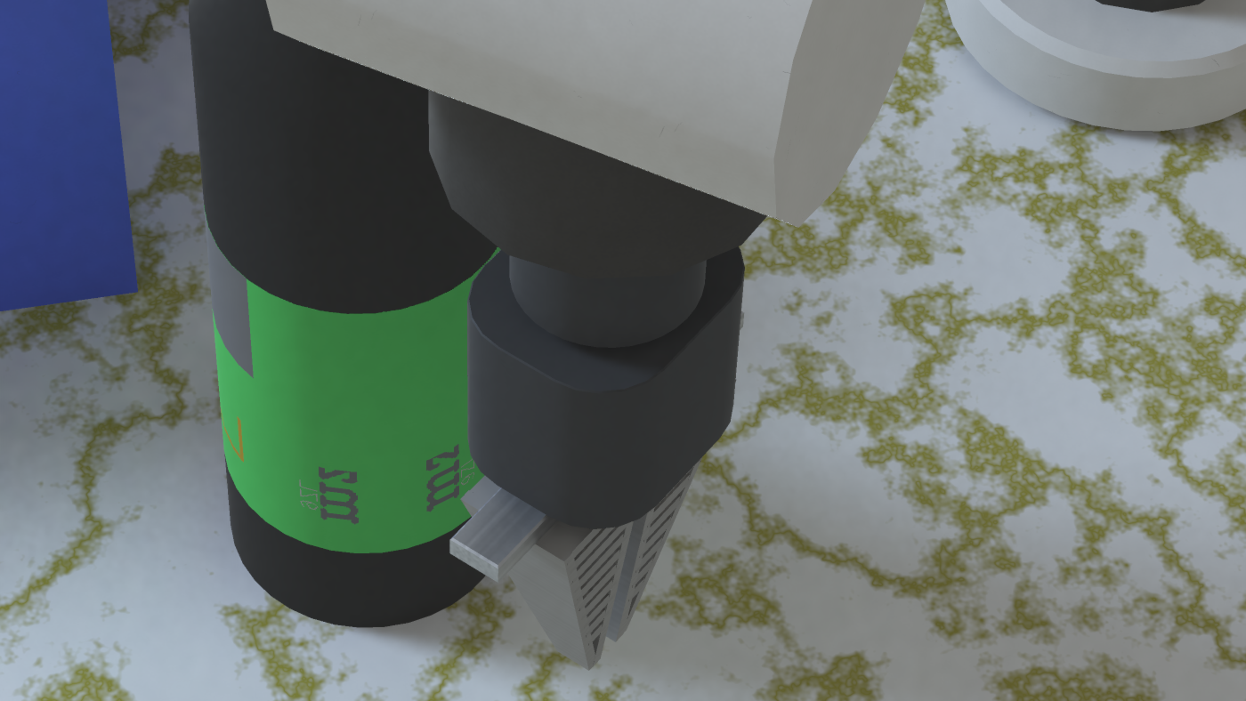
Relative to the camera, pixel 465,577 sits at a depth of 1172mm.
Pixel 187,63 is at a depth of 1313mm.
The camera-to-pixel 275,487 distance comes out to 1126mm.
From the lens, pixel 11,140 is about 1179mm away.
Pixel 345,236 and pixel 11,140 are 198mm apart.
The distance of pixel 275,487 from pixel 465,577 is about 77mm.
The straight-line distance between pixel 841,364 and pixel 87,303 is 249mm.
